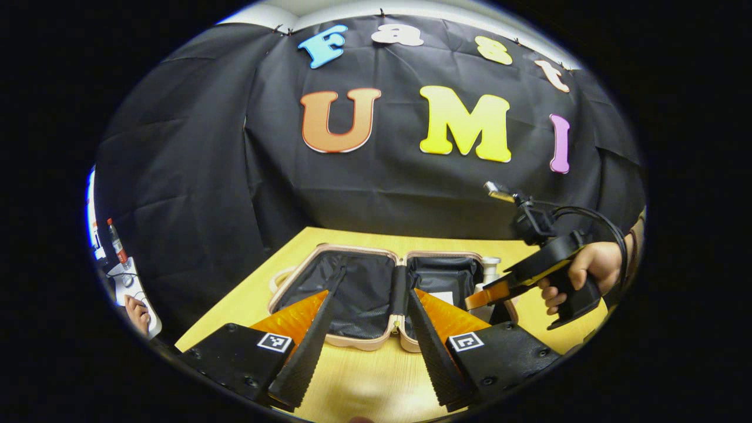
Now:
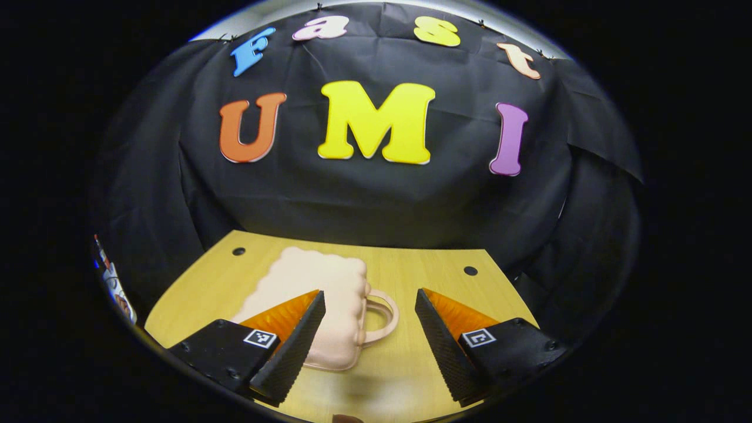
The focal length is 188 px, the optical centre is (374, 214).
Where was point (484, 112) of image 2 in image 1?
[542, 121]
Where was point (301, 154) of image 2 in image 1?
[401, 147]
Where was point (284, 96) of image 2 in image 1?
[379, 93]
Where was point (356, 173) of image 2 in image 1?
[453, 167]
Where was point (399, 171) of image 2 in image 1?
[488, 167]
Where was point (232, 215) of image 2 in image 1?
[306, 211]
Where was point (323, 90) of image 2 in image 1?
[421, 92]
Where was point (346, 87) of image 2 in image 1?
[443, 92]
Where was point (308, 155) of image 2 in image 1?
[408, 149]
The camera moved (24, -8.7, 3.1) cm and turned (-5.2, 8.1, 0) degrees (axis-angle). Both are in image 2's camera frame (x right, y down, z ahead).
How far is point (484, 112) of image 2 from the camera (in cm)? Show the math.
Same point in image 1: (542, 121)
Lens distortion: too large to triangulate
Depth ≈ 42.7 cm
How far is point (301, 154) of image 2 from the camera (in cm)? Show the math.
Same point in image 1: (401, 147)
Lens distortion: too large to triangulate
Depth ≈ 52.9 cm
